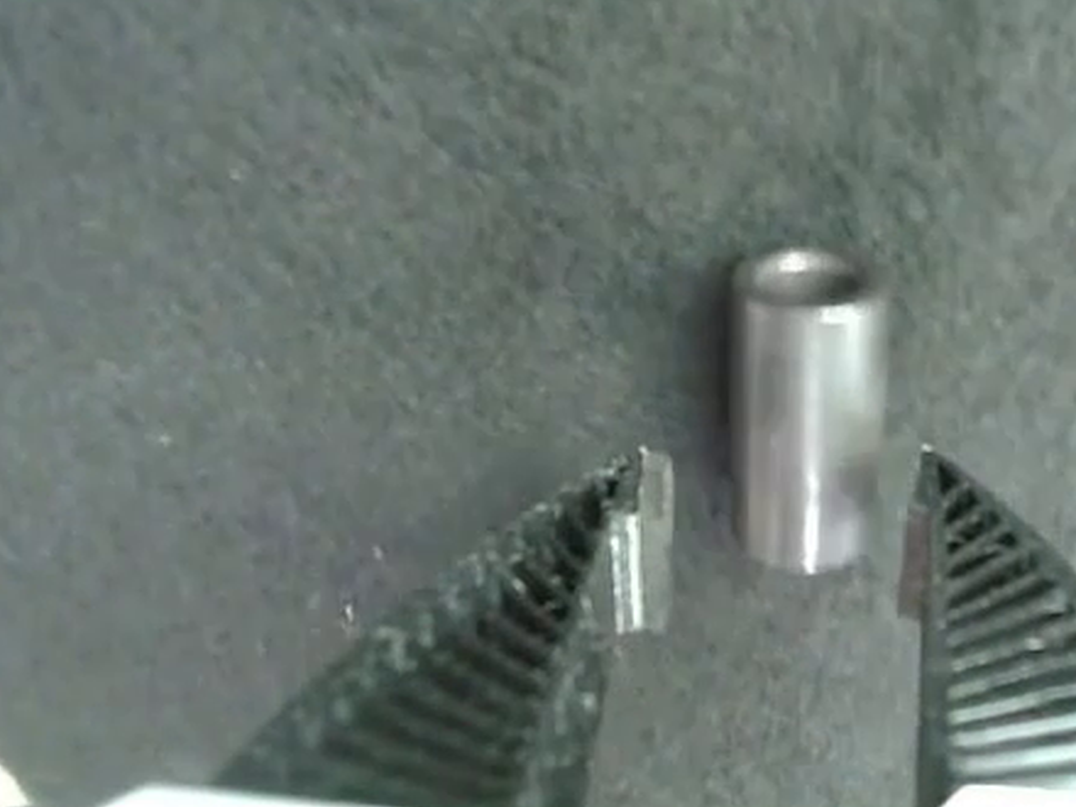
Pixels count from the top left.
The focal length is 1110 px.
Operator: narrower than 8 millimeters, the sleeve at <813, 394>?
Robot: No.
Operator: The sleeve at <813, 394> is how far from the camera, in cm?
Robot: 13.4 centimeters.
